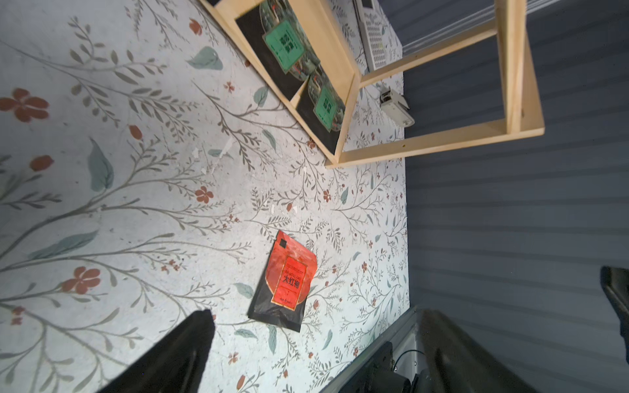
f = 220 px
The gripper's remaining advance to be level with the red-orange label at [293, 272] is 0.134 m.
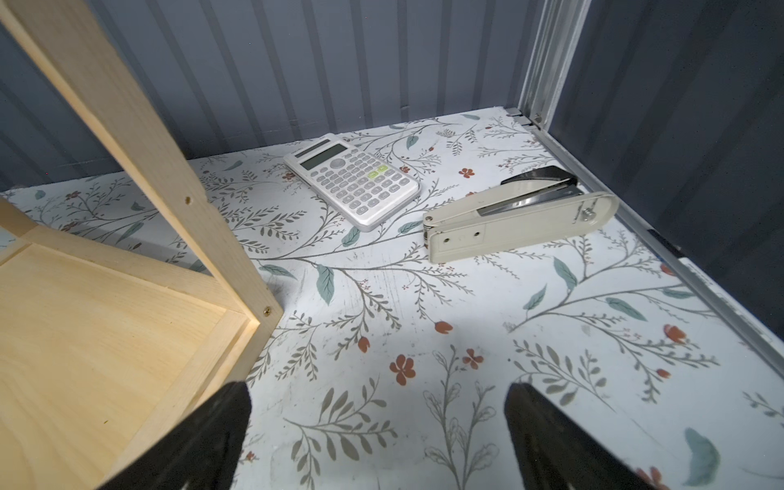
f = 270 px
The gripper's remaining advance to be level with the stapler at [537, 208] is 0.148 m.
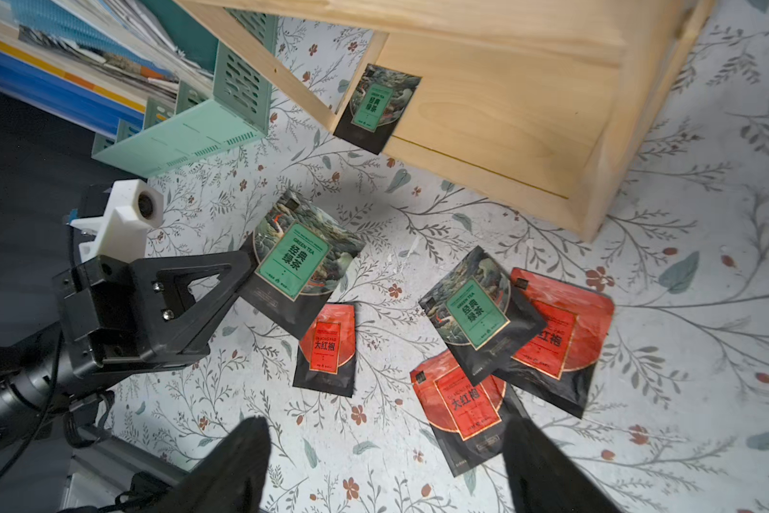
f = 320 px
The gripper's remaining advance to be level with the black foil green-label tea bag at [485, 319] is 0.168 m.
